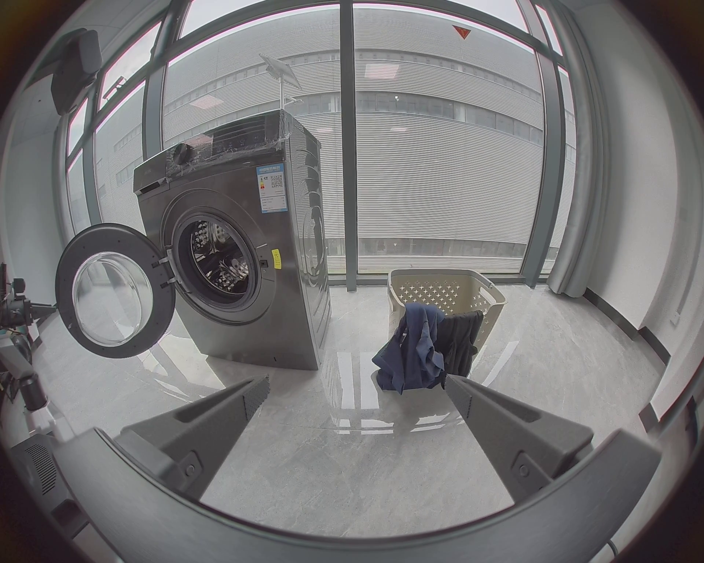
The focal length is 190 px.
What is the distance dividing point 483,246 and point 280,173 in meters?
1.448

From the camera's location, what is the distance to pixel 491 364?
67.1 cm

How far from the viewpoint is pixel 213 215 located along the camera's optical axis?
1.403ft

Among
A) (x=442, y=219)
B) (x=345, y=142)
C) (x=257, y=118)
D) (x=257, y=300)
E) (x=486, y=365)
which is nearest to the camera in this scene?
(x=257, y=118)

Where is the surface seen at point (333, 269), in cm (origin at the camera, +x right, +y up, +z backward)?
(-13.3, 8.4, -130.0)

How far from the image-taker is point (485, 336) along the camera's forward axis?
1.832 feet

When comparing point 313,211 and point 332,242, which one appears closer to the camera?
point 313,211

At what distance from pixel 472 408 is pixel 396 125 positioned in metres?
1.302

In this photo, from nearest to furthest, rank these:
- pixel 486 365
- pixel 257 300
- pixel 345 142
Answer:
pixel 257 300 < pixel 486 365 < pixel 345 142

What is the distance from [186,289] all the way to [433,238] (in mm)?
1390

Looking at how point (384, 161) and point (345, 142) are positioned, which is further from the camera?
point (384, 161)

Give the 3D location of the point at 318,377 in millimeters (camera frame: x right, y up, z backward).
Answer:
(-130, -371, -684)

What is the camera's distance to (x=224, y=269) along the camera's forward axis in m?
0.774

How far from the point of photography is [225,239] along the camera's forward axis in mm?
773

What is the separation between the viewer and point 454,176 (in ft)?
3.385

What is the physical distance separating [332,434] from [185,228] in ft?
2.555

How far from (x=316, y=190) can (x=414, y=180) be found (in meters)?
0.729

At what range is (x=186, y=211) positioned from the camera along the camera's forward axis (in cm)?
42.4

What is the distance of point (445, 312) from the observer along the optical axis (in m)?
0.789

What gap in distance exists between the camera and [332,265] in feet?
4.222

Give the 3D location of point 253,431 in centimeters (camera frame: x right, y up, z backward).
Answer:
(-32.1, -48.9, -47.4)

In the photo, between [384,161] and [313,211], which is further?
[384,161]

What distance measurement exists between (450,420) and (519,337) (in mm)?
646
